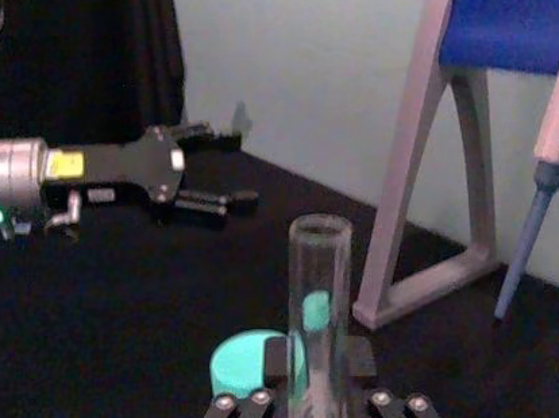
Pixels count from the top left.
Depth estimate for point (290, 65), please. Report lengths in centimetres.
72.1cm.
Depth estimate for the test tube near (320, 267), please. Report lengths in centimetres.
13.5cm.
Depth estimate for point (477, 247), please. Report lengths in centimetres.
49.0cm.
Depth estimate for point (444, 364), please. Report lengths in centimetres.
38.1cm.
